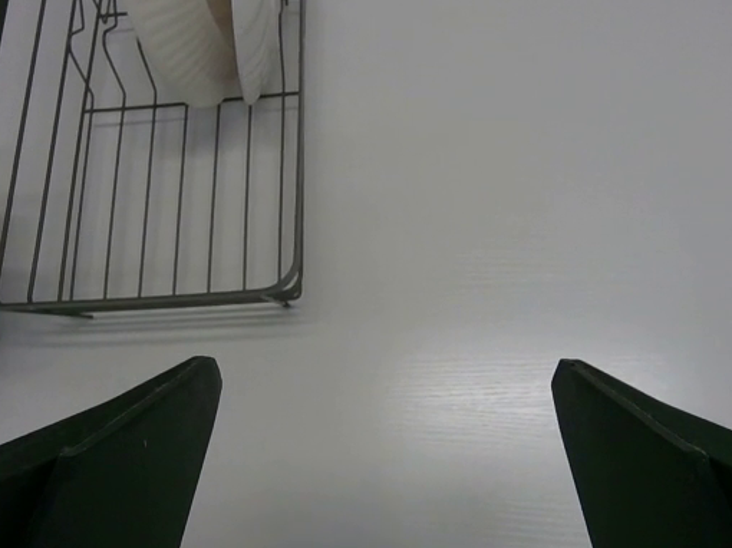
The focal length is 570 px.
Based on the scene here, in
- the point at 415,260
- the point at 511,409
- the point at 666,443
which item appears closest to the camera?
the point at 666,443

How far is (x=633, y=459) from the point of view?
0.097m

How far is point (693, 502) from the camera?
7.7 cm

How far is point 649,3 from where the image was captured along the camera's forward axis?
515 millimetres

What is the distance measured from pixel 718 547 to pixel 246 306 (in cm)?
43.2

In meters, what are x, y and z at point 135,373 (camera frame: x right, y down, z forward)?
(-0.191, 0.083, 0.473)

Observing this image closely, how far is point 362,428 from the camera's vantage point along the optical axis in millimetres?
437

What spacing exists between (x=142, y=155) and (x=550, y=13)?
1.318 ft

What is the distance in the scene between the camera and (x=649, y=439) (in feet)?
0.297

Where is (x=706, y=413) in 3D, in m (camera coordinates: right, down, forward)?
(0.257, 0.105, 0.408)

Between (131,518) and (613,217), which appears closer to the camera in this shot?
(131,518)

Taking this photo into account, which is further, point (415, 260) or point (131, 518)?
point (415, 260)

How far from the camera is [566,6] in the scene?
1.720 feet

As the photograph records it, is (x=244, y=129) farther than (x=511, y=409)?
Yes

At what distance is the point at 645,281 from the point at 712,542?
41.1 centimetres

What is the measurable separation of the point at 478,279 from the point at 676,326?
159mm

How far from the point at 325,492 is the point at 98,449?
363 mm

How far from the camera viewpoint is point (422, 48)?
53.0cm

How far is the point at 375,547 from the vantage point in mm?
411

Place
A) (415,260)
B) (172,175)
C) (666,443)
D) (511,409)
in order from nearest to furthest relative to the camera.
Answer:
(666,443)
(511,409)
(415,260)
(172,175)

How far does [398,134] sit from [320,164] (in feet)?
0.243

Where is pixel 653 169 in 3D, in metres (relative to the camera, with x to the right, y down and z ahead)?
(0.244, -0.088, 0.468)

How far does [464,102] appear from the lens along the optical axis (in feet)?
1.666
